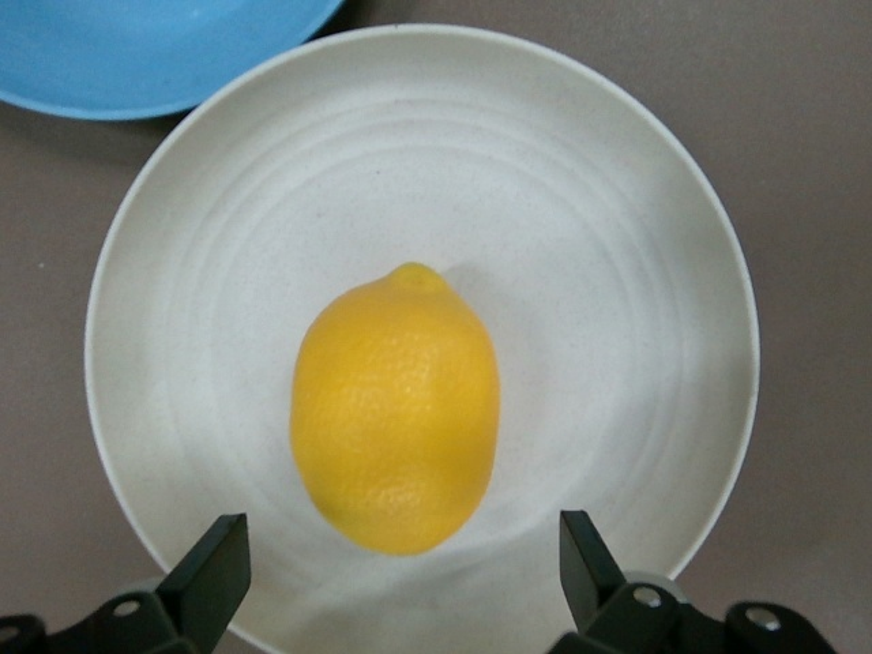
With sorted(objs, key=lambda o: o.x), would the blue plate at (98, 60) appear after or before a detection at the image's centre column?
Before
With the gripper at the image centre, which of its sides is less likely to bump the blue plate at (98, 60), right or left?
Right
